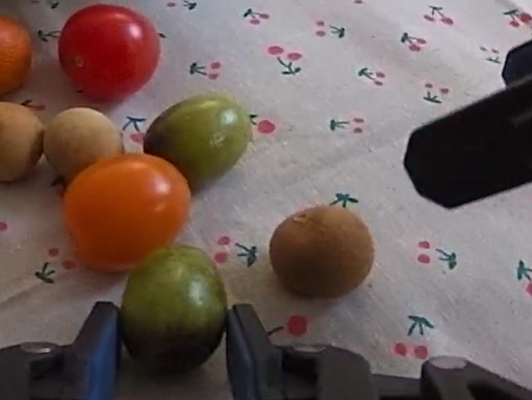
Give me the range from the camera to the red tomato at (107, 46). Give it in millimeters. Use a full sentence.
The camera is separated from the red tomato at (107, 46) by 229 mm.

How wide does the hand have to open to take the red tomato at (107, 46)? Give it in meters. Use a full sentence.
Side to side, the width of the red tomato at (107, 46) is about 0.037 m.

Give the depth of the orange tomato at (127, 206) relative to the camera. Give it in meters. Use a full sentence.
Seen from the camera, the orange tomato at (127, 206) lies at a depth of 0.182 m.

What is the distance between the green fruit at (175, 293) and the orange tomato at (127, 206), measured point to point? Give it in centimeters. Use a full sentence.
The distance separating the green fruit at (175, 293) and the orange tomato at (127, 206) is roughly 4.1 cm.

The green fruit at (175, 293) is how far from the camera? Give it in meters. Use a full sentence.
The distance between the lens and the green fruit at (175, 293) is 0.148 m.

